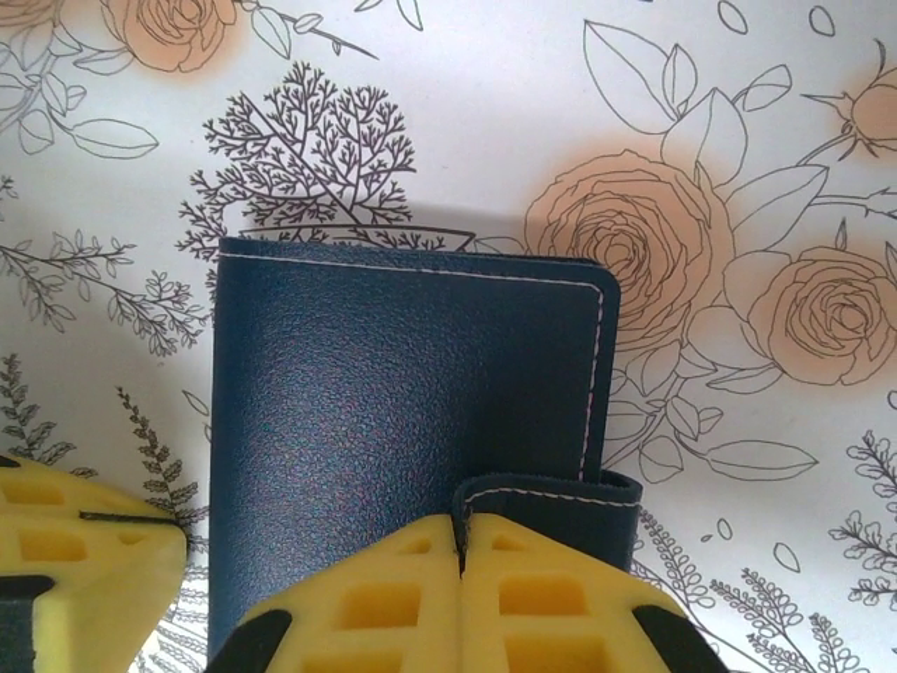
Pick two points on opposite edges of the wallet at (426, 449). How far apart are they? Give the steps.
Actual span ≈ 7.6 cm
Endpoints: (212, 447), (600, 451)
Span in the image = √((600 - 212)² + (451 - 447)²) = 388 px
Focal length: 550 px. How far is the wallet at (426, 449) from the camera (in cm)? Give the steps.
Depth = focal length · actual span / span in the image = 550 · 7.6 / 388 = 10.8 cm
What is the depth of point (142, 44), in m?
0.116
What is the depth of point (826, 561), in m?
0.107
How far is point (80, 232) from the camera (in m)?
0.121
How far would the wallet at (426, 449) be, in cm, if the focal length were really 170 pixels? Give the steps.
Depth = focal length · actual span / span in the image = 170 · 7.6 / 388 = 3.3 cm
